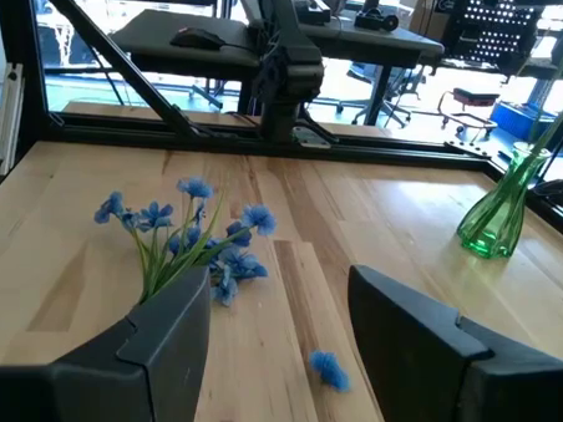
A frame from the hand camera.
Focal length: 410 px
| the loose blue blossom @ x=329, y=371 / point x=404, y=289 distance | 0.238 meters |
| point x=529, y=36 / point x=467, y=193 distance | 2.242 meters |
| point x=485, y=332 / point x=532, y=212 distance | 0.656 meters |
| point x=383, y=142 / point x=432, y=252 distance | 0.304 meters |
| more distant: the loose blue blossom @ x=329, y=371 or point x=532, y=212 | point x=532, y=212 |
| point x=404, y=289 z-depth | 0.092 meters |
